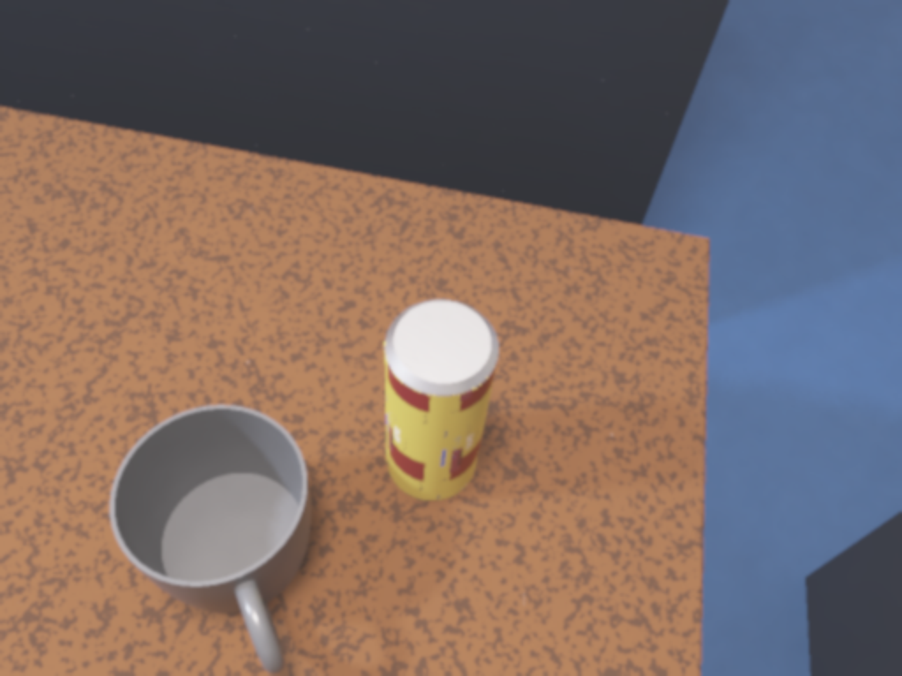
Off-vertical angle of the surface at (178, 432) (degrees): 1 deg
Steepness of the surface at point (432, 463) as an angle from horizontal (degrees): 90 deg
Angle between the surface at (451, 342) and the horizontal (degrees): 0 deg
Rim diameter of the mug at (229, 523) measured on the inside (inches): 3.5 in
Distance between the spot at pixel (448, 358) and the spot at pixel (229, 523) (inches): 6.8 in
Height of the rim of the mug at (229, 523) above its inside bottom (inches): 2.7 in
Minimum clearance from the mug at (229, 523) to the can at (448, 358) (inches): 1.9 in
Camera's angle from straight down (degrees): 33 deg
